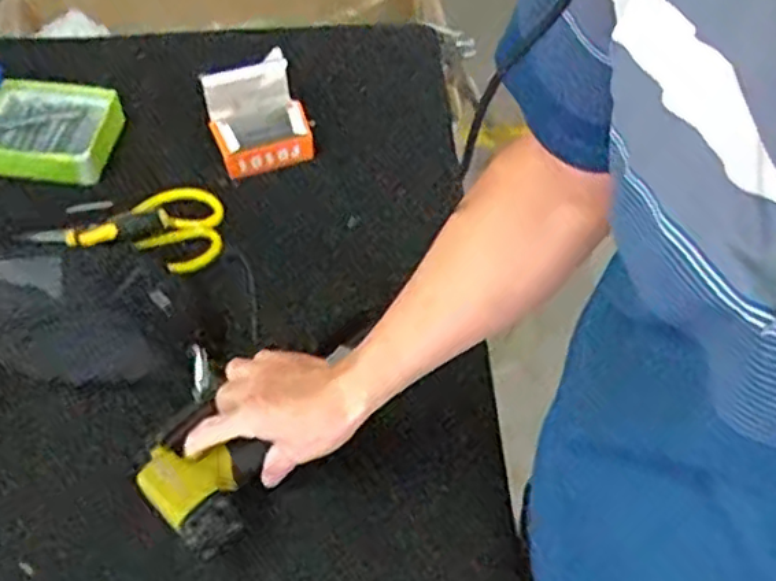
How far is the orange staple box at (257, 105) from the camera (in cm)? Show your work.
Edge pixels: (237, 67), (275, 170)
Real span: about 12.6 cm
Span in pixels = sqrt((275 - 237)^2 + (170 - 67)^2) = 110 px
Focal length: about 800 px
Distance = focal length * real span / span in pixels = 800 * 12.6 / 110 = 91.6 cm
